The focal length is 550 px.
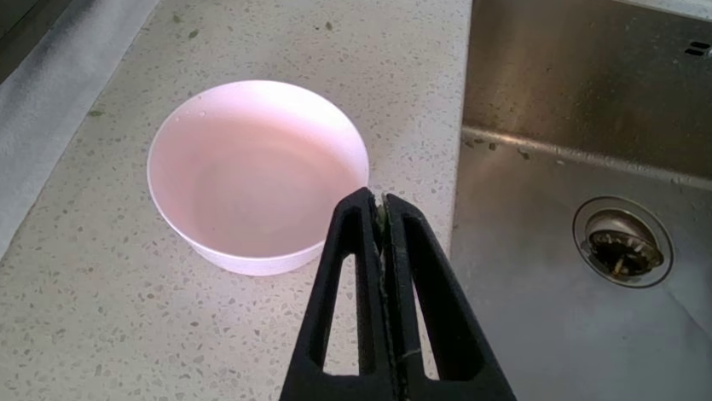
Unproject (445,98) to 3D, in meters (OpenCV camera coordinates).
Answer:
(0.065, -0.074, 0.414)

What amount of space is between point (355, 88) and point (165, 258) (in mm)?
183

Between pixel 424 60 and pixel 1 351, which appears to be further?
pixel 424 60

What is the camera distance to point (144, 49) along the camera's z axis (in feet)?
1.295

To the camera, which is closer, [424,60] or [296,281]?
[296,281]

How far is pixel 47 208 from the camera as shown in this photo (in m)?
0.316

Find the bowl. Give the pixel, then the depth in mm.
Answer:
(257, 174), 341 mm

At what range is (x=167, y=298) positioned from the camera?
299mm

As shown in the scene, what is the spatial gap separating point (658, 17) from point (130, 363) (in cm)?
50.1

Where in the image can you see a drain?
[622, 243]

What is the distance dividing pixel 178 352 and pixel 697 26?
0.500 meters

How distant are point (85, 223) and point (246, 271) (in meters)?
0.103

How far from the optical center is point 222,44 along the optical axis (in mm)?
407

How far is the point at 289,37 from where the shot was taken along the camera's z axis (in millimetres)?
420

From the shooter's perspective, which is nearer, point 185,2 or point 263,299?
point 263,299

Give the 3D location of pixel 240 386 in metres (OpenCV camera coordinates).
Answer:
(-0.060, 0.097, 0.279)

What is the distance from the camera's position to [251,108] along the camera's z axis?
0.331m

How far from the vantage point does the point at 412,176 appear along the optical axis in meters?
0.371

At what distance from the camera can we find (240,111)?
0.330 m
